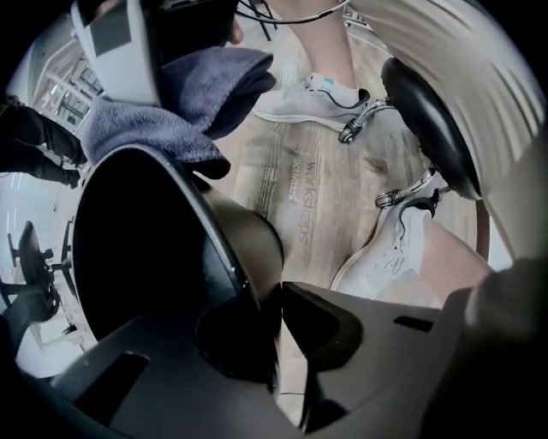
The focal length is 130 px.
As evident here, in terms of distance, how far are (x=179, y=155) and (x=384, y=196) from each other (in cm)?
36.8

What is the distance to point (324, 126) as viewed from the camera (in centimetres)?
30.5

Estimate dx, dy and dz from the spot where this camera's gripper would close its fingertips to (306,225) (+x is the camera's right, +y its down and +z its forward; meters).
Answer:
(0.060, -0.037, 0.170)

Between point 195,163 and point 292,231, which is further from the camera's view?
point 292,231

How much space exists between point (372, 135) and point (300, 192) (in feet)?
1.000

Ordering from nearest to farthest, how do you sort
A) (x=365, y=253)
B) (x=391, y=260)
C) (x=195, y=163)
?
(x=195, y=163) → (x=391, y=260) → (x=365, y=253)

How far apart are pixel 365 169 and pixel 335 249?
220 millimetres

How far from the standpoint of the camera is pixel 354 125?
0.826ft

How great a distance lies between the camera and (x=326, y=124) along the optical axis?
0.294 m

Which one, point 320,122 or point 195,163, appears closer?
point 195,163

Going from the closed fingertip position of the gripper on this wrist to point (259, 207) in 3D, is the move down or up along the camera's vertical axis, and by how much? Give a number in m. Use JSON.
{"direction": "up", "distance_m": 0.078}

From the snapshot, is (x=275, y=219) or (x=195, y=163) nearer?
(x=195, y=163)

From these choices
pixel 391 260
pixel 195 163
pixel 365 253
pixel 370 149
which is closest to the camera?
pixel 195 163

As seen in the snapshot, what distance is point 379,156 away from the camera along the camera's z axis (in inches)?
11.29

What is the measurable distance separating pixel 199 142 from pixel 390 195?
0.361 meters

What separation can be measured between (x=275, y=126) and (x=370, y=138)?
28.1cm

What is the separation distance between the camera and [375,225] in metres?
0.269

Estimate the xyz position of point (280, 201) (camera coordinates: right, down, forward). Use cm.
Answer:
(1.1, -4.0, 29.0)

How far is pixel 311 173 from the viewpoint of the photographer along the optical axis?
11.48 inches

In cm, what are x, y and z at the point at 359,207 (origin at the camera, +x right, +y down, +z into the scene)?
(19.9, -2.7, 27.6)

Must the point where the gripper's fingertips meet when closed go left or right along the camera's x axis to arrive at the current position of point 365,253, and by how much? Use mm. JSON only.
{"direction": "right", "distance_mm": 187}

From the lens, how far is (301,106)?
26.3cm

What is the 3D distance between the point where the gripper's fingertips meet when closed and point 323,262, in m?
0.193

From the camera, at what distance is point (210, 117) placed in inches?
2.68

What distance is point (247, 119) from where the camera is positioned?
1.054ft

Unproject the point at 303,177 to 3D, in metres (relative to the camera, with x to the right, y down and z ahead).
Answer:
(0.066, -0.098, 0.292)

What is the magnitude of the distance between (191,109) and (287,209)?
0.804 ft
